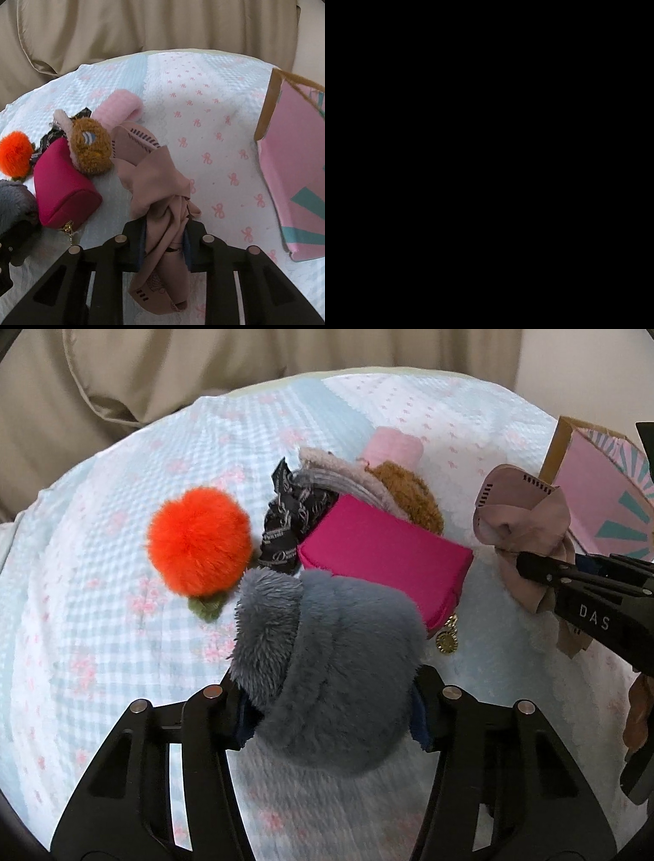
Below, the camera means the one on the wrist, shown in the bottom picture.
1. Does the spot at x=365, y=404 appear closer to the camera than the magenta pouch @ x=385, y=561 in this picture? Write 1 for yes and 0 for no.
0
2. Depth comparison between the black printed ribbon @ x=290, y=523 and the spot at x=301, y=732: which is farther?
the black printed ribbon @ x=290, y=523
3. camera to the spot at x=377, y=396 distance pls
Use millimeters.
roughly 413 mm
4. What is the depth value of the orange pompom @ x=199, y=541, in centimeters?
roughly 14.9 cm
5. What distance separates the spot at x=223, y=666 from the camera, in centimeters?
roughly 15.8 cm
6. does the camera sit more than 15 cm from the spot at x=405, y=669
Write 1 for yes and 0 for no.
0
